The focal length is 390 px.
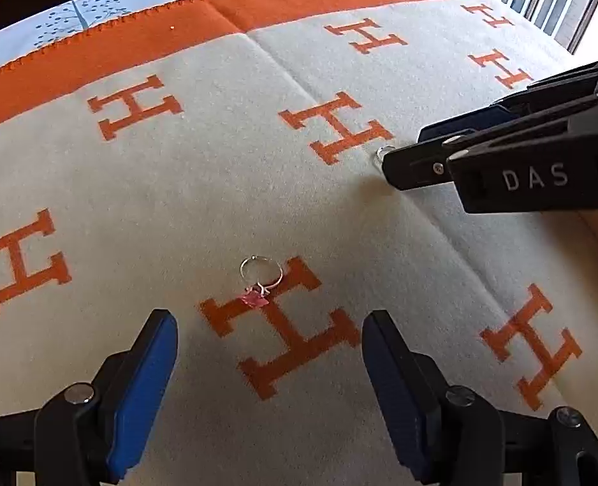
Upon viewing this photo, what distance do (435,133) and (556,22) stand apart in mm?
698

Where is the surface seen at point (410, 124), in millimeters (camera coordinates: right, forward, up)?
(64, 210, 67)

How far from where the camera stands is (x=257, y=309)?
0.484ft

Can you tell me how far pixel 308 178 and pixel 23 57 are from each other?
23.9 cm

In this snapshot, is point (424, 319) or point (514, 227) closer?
point (424, 319)

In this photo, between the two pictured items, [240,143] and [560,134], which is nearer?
[560,134]

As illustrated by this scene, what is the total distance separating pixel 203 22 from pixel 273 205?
0.568ft

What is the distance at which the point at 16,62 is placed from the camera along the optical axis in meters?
0.214

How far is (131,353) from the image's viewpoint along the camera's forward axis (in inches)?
3.71

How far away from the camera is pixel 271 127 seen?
0.646ft

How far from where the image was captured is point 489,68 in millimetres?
258

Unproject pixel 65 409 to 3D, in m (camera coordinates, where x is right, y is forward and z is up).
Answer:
(-0.050, 0.069, -0.037)

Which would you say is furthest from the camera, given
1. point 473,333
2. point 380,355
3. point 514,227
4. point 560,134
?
point 514,227

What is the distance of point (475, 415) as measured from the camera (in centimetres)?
7.3

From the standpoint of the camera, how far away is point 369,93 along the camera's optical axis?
220 millimetres

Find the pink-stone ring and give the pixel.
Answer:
[261, 277]

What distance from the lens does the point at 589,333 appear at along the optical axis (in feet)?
0.507
